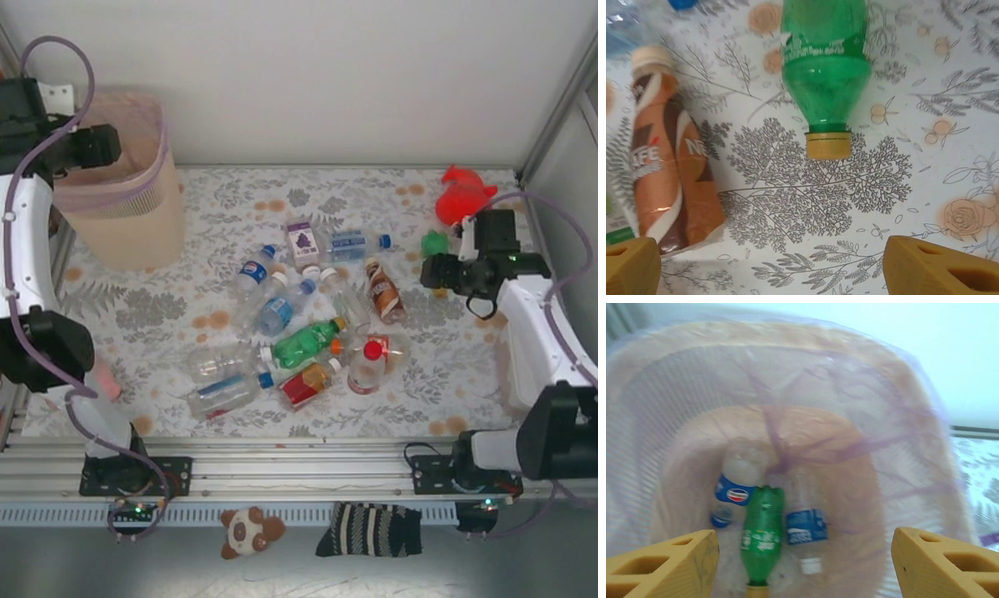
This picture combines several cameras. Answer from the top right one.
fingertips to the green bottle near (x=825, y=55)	0.126 metres
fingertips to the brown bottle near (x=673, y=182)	0.121 metres
